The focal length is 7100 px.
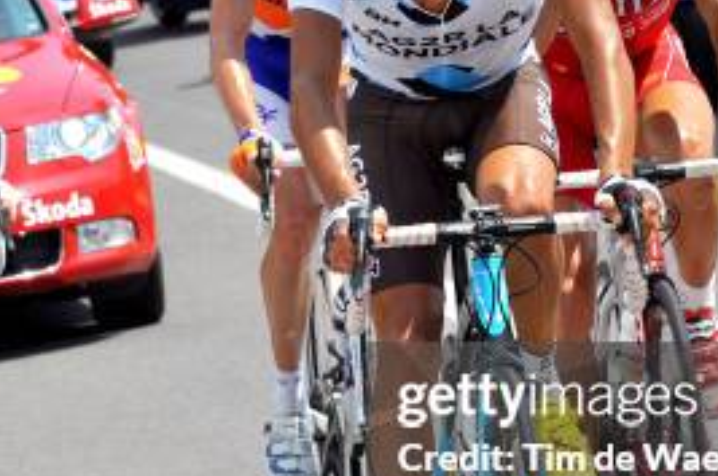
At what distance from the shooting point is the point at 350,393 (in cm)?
1761

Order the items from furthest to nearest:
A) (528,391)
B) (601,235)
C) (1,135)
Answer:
(1,135) → (601,235) → (528,391)

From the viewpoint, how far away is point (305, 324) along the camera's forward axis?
18.9 m

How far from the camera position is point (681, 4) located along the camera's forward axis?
2351cm

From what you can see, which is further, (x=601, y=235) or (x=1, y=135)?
(x=1, y=135)

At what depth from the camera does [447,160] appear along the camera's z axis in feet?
49.3

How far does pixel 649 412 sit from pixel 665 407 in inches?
4.2

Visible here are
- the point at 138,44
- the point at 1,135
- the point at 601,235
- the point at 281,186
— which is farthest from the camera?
the point at 138,44

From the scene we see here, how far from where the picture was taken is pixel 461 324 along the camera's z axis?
14022mm

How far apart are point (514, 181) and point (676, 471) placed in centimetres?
73

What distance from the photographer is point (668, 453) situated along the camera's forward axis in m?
14.7

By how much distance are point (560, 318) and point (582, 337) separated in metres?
0.22

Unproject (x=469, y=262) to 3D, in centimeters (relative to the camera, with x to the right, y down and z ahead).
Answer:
(22, 5, 1393)

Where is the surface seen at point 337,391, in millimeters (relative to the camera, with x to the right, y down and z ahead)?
(-56, 398, 18456)

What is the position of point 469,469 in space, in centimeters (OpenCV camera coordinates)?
(21, 45, 1371)

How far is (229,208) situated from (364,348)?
18443 mm

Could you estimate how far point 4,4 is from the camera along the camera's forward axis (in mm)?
29086

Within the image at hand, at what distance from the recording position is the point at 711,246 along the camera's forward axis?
1760cm

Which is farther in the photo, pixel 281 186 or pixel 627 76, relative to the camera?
pixel 281 186

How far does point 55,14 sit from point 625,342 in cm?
1407

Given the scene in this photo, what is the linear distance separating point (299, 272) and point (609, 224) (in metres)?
5.43

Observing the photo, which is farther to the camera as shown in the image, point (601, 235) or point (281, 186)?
point (281, 186)

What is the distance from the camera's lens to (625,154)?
1415cm
